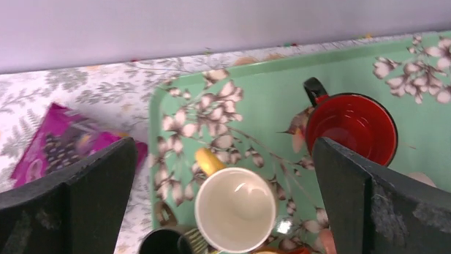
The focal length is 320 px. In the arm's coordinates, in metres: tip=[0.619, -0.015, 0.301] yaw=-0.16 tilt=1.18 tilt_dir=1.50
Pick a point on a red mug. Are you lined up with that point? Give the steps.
Red mug: pixel (351, 119)
Where the gripper would land if lowered vertically: (274, 178)
Offset right in the image ≈ 0.094 m
Offset up in the image ≈ 0.062 m
Image right, in the arm's axes = (cos(yaw), sin(yaw)) = (cos(-0.16), sin(-0.16)) = (0.987, -0.159)
Image up, in the arm's axes = (-sin(yaw), cos(yaw)) = (0.159, 0.987)
Move = offset right * image right + offset up * image up = 0.094 * (0.987, -0.159) + 0.062 * (0.159, 0.987) = (0.103, 0.046) m
Goal = tip + move = (0.619, -0.015) + (0.103, 0.046) = (0.722, 0.031) m
Length of the move = sqrt(0.103^2 + 0.046^2) = 0.113 m
Lined up (within 0.02 m)? 0.113 >= 0.02, so no
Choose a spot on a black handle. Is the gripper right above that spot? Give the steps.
Black handle: pixel (314, 89)
Where the gripper would land if lowered vertically: (274, 178)
Offset right in the image ≈ 0.055 m
Offset up in the image ≈ 0.088 m
Image right, in the arm's axes = (cos(yaw), sin(yaw)) = (cos(-0.16), sin(-0.16)) = (0.987, -0.159)
Image up, in the arm's axes = (-sin(yaw), cos(yaw)) = (0.159, 0.987)
Move = offset right * image right + offset up * image up = 0.055 * (0.987, -0.159) + 0.088 * (0.159, 0.987) = (0.068, 0.078) m
Goal = tip + move = (0.619, -0.015) + (0.068, 0.078) = (0.687, 0.063) m
Length of the move = sqrt(0.068^2 + 0.078^2) = 0.103 m
Lined up (within 0.02 m)? 0.103 >= 0.02, so no
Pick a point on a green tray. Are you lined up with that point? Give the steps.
Green tray: pixel (433, 75)
Where the gripper would land if lowered vertically: (274, 178)
Offset right in the image ≈ 0.203 m
Offset up in the image ≈ 0.122 m
Image right, in the arm's axes = (cos(yaw), sin(yaw)) = (cos(-0.16), sin(-0.16)) = (0.987, -0.159)
Image up, in the arm's axes = (-sin(yaw), cos(yaw)) = (0.159, 0.987)
Move = offset right * image right + offset up * image up = 0.203 * (0.987, -0.159) + 0.122 * (0.159, 0.987) = (0.220, 0.088) m
Goal = tip + move = (0.619, -0.015) + (0.220, 0.088) = (0.839, 0.073) m
Length of the move = sqrt(0.220^2 + 0.088^2) = 0.237 m
Lined up (within 0.02 m)? 0.237 >= 0.02, so no
